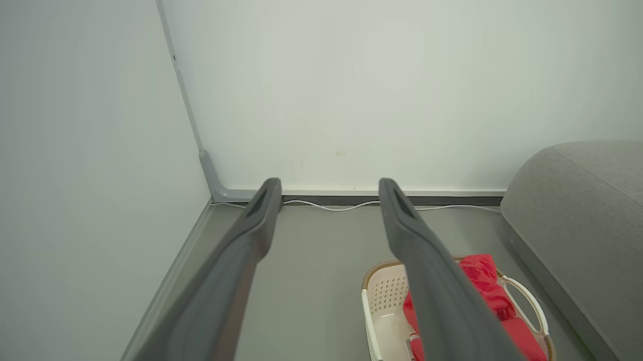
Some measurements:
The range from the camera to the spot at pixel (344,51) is 22.2 inches.
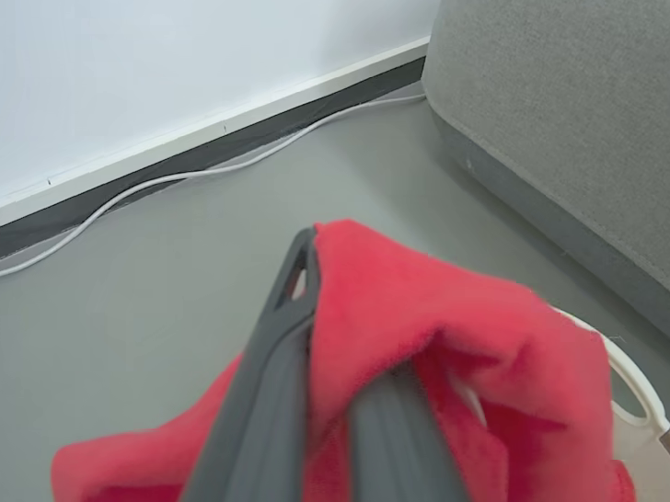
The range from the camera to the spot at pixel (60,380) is 14.8 inches.
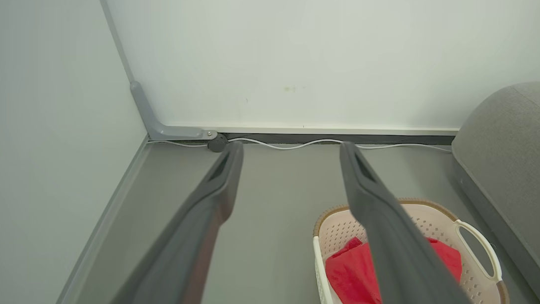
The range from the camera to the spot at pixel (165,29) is 20.7 inches.
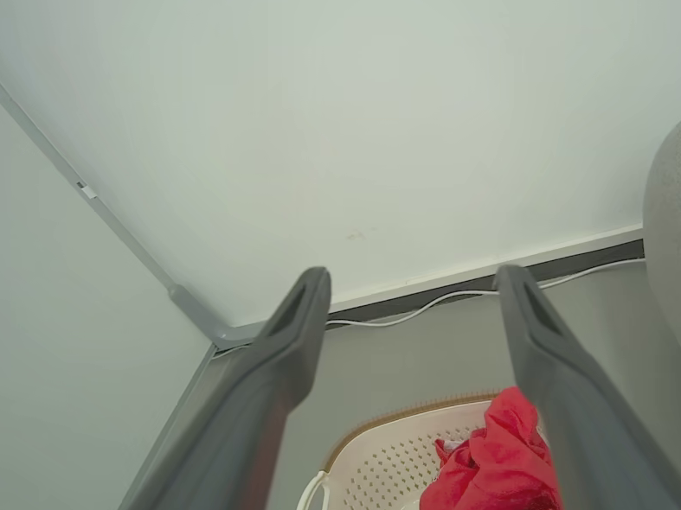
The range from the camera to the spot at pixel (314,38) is 22.6 inches.
